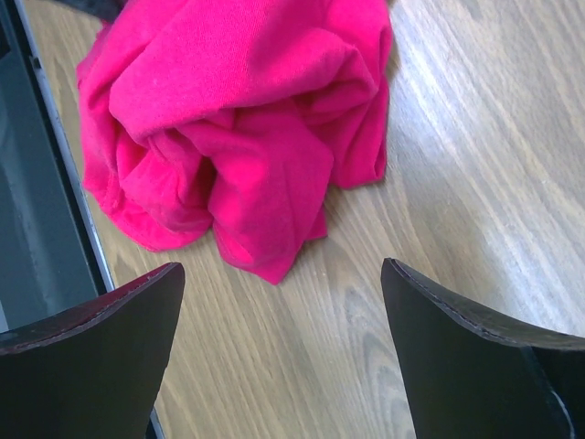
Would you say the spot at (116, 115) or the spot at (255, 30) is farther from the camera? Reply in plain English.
The spot at (116, 115) is more distant.
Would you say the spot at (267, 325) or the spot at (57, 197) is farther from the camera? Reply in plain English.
The spot at (57, 197) is more distant.
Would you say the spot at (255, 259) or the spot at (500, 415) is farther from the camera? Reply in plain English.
The spot at (255, 259) is more distant.
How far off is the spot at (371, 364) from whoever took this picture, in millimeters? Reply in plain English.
The spot at (371, 364) sits about 218 millimeters away.
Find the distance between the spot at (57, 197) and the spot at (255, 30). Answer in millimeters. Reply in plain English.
It's about 274 millimeters.
